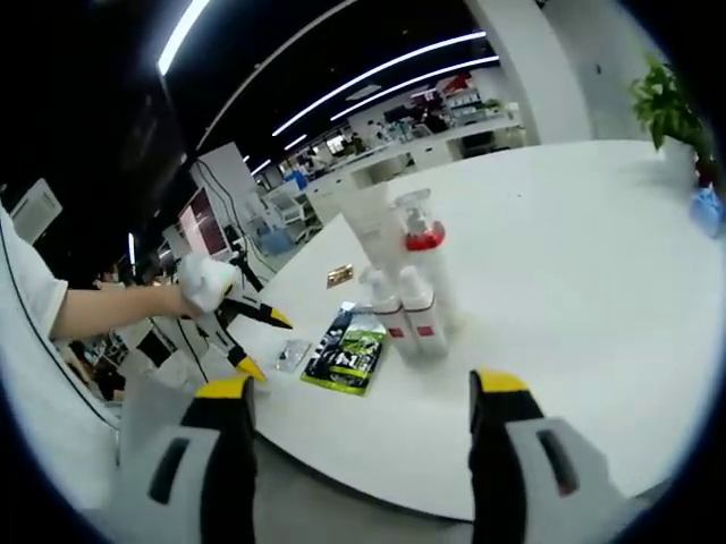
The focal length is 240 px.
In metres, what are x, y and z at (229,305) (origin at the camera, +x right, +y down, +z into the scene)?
(-0.204, 0.054, 0.328)

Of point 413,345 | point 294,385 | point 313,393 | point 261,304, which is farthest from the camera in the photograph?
point 261,304

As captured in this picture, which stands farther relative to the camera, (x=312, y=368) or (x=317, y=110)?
(x=317, y=110)

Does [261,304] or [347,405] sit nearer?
[347,405]

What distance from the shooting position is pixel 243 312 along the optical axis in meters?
0.341

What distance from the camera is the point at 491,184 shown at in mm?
583

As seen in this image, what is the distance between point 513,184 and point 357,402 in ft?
2.080

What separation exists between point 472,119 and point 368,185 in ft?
6.803

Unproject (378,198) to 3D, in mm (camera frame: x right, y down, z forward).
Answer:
(17, -70, 224)

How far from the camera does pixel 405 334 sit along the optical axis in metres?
0.236

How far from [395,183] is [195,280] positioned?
3.332 feet

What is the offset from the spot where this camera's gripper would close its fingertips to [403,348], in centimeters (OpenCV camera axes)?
(3.5, 3.1, 12.3)

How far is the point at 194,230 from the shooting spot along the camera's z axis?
2.308 ft

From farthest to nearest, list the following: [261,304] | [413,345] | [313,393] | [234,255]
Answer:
1. [234,255]
2. [261,304]
3. [313,393]
4. [413,345]

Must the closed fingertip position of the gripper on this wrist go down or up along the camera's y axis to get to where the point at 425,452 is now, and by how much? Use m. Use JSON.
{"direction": "down", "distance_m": 0.108}

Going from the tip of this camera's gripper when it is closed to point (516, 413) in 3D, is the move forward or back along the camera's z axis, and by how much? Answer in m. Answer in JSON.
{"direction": "back", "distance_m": 0.067}

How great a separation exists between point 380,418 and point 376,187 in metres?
0.235

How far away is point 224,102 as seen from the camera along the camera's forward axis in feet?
8.221

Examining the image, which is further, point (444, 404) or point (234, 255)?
point (234, 255)

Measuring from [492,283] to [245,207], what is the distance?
463.4cm

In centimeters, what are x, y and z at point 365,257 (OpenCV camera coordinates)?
(1.1, -3.0, 54.3)

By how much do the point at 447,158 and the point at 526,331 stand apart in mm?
2265

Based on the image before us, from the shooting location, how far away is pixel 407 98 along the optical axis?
4196 mm

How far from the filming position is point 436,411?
0.193 meters

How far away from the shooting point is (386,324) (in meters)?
0.239

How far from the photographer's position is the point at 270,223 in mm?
3665

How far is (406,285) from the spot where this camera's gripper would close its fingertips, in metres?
0.095
